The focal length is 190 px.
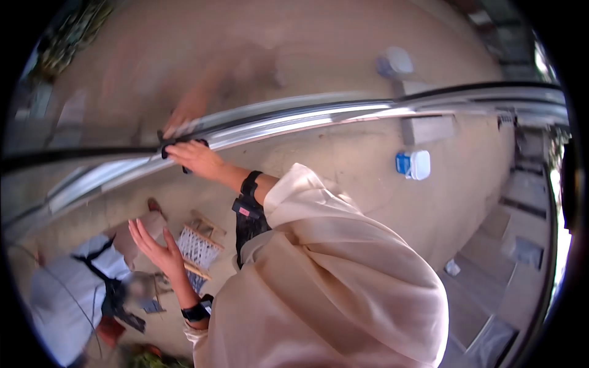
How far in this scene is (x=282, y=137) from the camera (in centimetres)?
129.9

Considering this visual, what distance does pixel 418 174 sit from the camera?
1367 millimetres

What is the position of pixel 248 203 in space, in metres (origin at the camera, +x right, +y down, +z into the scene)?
(-0.086, 0.038, 0.403)

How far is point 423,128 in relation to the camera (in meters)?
1.433

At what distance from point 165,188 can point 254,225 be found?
823mm

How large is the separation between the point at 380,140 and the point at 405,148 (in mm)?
329

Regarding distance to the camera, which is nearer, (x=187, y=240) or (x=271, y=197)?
(x=271, y=197)

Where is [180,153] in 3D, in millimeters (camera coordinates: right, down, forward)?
(-250, -76, 385)

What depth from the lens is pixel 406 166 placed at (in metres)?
1.439

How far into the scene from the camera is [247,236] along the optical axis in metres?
0.577

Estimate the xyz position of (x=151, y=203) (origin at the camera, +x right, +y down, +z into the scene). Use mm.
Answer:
(-990, 127, 1100)

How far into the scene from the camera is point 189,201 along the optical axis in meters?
1.171

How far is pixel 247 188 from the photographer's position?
0.386 metres

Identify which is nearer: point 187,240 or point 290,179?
point 290,179

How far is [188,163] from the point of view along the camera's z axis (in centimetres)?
39.5

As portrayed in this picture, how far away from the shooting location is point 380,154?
149.8 centimetres

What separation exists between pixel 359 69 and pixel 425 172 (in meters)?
1.073

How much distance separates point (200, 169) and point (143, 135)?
3.342ft

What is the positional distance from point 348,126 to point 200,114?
4.017 feet

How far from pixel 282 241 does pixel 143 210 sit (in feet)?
4.562
